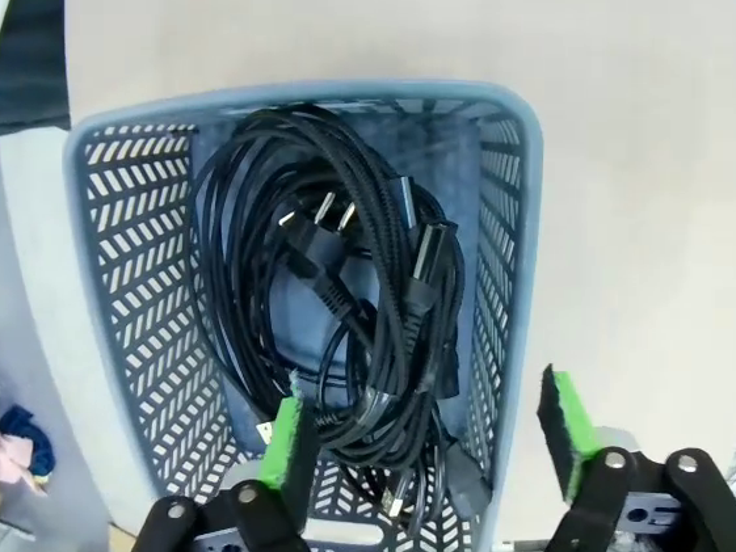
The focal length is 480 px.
<question>Determine whether pixel <249, 276> or pixel <108, 429> is closer to the camera.</question>
<answer>Pixel <249, 276></answer>
<question>Is pixel <123, 502> nearer to the camera than pixel <210, 378>, or the other way round?</question>
<answer>Pixel <210, 378></answer>
<question>What distance separates pixel <95, 432> from the camera?</question>
<answer>1736 millimeters</answer>
<question>Tell me the distance between the camera and pixel <171, 437>.</question>
<answer>301 millimeters</answer>
<question>Roughly how far is pixel <108, 429> from pixel <210, 378> in the actual scene?</question>
<answer>1741 millimeters</answer>
